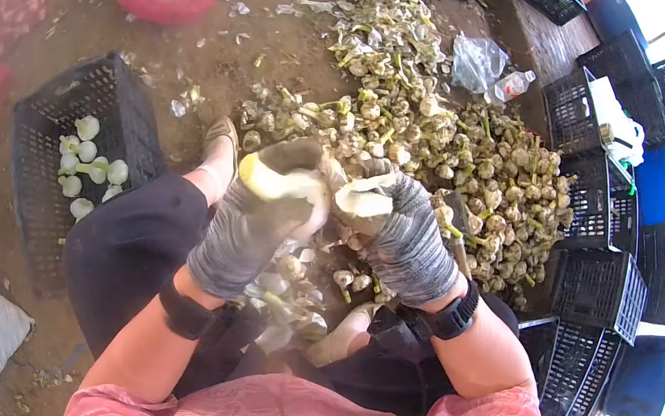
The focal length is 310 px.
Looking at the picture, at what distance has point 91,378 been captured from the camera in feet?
0.65

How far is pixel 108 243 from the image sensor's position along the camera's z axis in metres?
0.24

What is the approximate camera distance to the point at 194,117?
64.1 centimetres

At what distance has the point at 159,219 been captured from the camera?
0.990 feet

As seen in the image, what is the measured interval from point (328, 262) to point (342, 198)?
502 mm

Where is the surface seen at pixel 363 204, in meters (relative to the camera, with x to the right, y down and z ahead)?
(0.022, -0.002, 0.215)

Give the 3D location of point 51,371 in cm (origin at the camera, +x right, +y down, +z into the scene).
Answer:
(-68.6, 42.0, 44.9)

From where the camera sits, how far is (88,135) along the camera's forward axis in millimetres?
518

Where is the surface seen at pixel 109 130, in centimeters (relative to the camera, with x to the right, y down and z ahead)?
(-52.6, -19.4, 58.8)

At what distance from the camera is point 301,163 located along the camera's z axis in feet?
0.76

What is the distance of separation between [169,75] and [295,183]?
0.63 meters

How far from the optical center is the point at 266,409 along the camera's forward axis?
251 mm

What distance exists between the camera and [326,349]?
1.945ft

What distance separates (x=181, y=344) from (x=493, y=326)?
11.57 inches

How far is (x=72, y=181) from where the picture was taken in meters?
0.50
